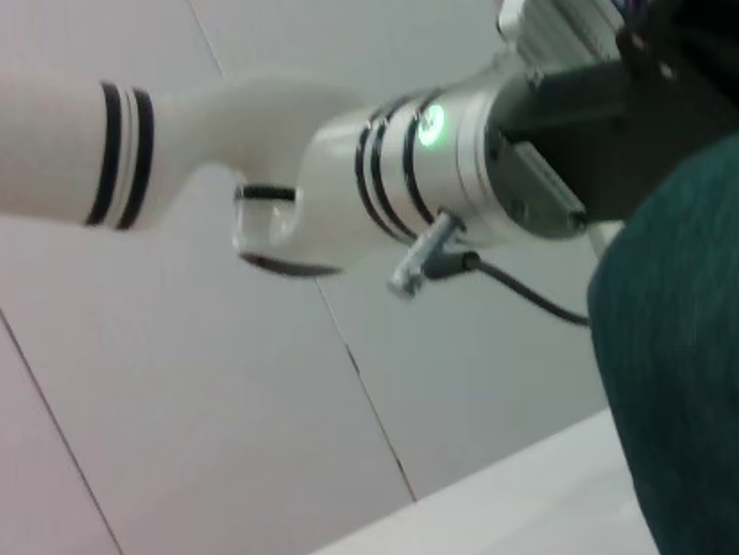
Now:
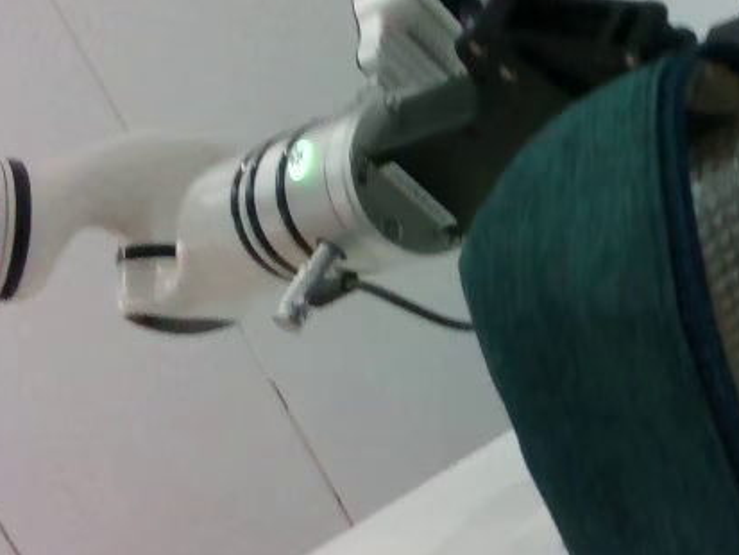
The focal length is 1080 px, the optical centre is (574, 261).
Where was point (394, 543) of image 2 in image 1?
[474, 519]
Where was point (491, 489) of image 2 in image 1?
[574, 475]
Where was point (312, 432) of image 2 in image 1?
[383, 398]
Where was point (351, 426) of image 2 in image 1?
[422, 397]
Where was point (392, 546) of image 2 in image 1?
[472, 522]
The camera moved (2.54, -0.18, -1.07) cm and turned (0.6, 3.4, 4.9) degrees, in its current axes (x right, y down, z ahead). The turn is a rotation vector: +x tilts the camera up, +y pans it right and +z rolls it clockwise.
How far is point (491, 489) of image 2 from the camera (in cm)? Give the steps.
Match in image 1: (574, 475)
Lens distortion: small
Corrected for the turn = (574, 475) rotated by (-0.6, -3.4, -4.9) degrees = (529, 489)
Shift in x = 529 - 491 = 38 px
Pixels from centre = 529 - 574 = -45 px
Depth = (focal length × move right - pixels from centre × move ahead) / shift = (1080 × 2.54 - (-45) × (-1.07)) / 38 = (2743.2 - 48.15) / 38 = 2695.05 / 38 = 70.9 cm
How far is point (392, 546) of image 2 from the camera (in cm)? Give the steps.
Match in image 1: (472, 522)
Lens distortion: small
Corrected for the turn = (472, 522) rotated by (-0.6, -3.4, -4.9) degrees = (430, 546)
Shift in x = 430 - 392 = 38 px
Pixels from centre = 430 - 574 = -144 px
Depth = (focal length × move right - pixels from centre × move ahead) / shift = (1080 × 2.54 - (-144) × (-1.07)) / 38 = (2743.2 - 154.08) / 38 = 2589.12 / 38 = 68.1 cm
